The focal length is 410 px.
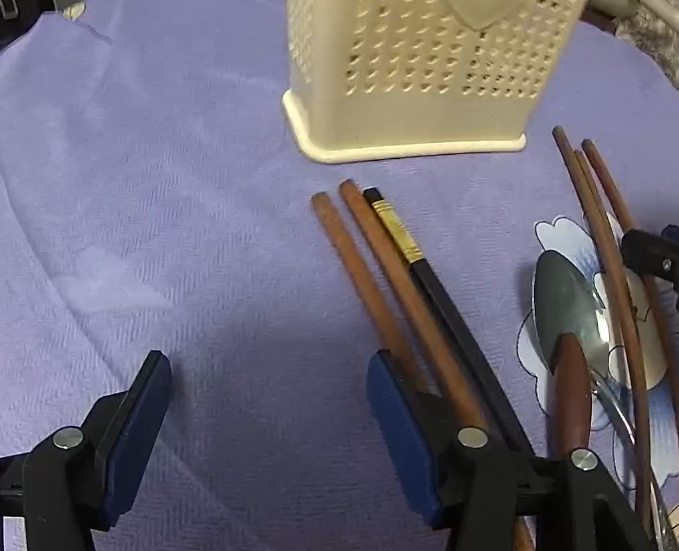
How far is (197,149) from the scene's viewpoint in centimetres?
17.5

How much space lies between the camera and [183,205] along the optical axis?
0.511 ft

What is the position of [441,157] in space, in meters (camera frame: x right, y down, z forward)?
(0.052, -0.058, 0.194)

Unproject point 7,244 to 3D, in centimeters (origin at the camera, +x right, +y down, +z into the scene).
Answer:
(-14.1, -1.2, 13.3)

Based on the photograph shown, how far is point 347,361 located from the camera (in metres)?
0.13

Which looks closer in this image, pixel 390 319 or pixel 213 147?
pixel 390 319

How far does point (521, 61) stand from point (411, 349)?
0.14 metres

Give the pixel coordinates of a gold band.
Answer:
(400, 234)

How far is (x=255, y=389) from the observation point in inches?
4.77

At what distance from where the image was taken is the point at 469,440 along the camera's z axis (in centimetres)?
7.7

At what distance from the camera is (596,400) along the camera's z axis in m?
0.13

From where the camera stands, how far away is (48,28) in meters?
0.24

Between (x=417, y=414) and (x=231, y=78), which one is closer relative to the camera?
(x=417, y=414)

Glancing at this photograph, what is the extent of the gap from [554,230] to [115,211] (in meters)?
0.20

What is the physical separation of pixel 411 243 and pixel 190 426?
10.1cm

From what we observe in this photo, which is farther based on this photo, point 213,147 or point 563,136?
point 563,136

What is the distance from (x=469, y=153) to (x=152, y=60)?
20.1 centimetres

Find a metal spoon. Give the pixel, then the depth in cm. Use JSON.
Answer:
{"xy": [566, 308], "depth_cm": 13.7}

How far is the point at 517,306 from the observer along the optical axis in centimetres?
15.2
